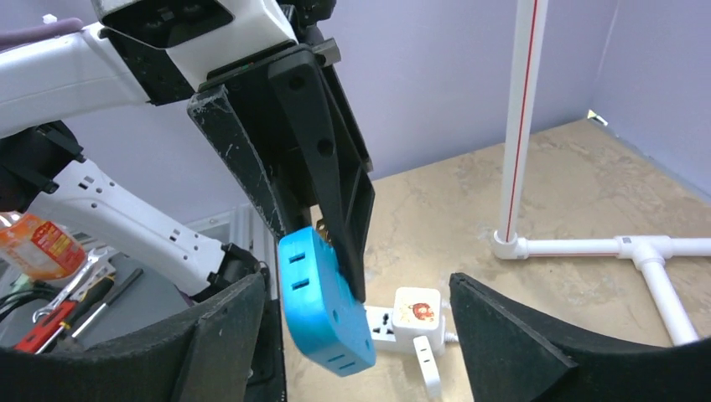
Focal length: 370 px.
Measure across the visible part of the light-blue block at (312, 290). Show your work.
Physical size: about 6.7 cm
Edges: (288, 236), (351, 374)
Apparent size = sqrt((351 - 288)^2 + (374 - 236)^2) = 152 px
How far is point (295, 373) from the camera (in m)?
0.505
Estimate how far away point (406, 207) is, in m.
0.693
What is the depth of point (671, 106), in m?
0.623
